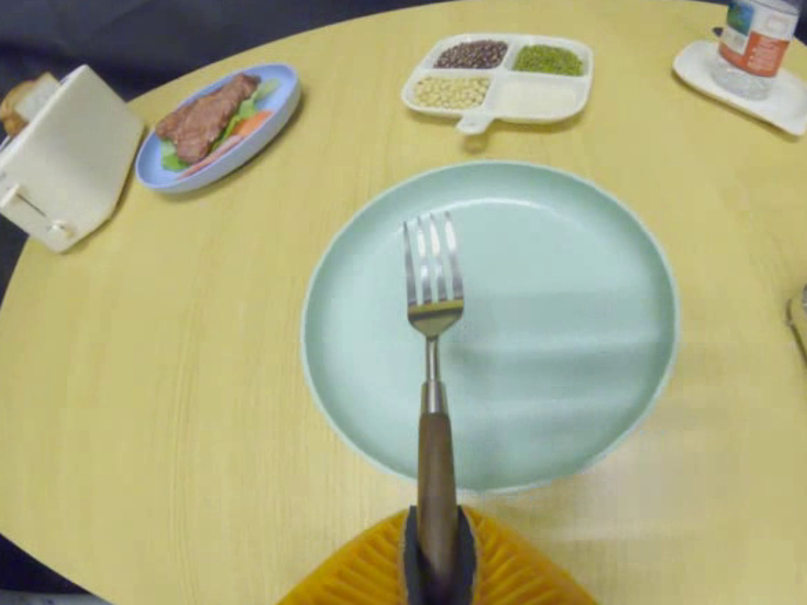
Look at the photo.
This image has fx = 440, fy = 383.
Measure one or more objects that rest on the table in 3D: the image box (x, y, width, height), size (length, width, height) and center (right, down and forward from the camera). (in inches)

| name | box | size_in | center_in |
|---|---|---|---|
| light green plate | [301, 161, 378, 330] | [8.4, 8.0, 0.8] | [1.8, 0.1, 9.4] |

